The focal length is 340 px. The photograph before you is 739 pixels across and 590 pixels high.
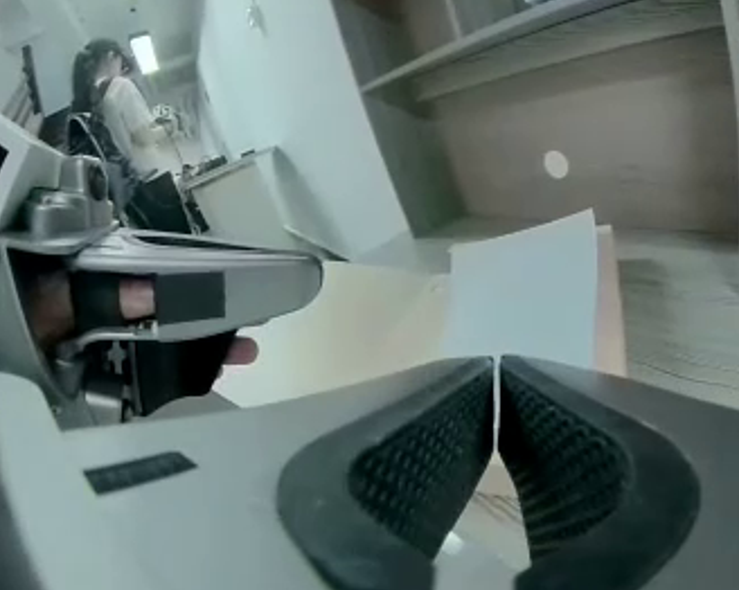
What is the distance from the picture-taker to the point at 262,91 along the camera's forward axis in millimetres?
1697

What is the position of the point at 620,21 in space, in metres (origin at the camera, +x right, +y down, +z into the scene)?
(0.274, -0.312, 0.231)

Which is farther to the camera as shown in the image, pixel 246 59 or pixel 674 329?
pixel 246 59

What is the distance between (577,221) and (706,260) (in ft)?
0.58

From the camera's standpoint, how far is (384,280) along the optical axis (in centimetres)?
60.6

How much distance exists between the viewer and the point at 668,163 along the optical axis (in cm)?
30.1

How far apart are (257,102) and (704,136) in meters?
2.18

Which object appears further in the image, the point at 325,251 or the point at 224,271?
the point at 325,251

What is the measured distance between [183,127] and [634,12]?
5507 mm

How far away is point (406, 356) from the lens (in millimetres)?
431

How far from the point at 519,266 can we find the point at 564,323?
0.365ft

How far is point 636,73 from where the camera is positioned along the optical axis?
0.871ft

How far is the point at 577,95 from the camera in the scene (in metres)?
0.35

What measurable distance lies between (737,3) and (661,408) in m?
0.31

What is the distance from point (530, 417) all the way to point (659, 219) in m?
0.47

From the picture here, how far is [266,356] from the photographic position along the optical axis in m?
0.54

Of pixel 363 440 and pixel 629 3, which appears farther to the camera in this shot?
pixel 629 3

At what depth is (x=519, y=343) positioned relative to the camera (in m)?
0.33

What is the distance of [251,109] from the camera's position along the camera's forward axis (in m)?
2.07

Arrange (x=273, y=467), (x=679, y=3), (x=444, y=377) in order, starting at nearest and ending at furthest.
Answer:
(x=273, y=467) → (x=444, y=377) → (x=679, y=3)

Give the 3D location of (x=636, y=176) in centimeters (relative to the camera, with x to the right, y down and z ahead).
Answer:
(36.8, -15.1, 35.5)

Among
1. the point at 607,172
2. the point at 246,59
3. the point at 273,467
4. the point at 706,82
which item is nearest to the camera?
the point at 273,467

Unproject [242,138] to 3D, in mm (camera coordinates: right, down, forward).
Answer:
(-1150, -1240, 2791)
